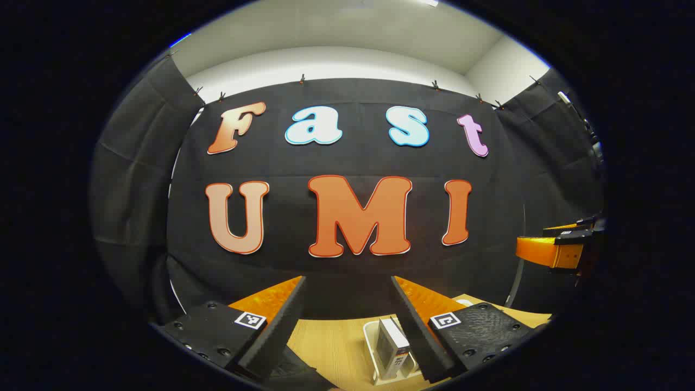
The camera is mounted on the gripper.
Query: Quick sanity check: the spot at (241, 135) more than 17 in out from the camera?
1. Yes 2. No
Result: 1.
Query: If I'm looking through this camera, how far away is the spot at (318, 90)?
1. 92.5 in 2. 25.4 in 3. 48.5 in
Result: 2.
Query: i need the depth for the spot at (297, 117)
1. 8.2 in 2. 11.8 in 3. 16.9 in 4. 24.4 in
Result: 4.
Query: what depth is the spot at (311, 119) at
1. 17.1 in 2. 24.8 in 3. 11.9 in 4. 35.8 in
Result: 2.
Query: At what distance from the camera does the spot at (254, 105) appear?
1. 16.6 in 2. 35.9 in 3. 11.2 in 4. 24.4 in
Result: 4.
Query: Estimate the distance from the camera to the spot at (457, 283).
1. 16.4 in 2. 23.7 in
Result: 2.
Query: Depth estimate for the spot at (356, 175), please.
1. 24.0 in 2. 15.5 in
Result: 1.
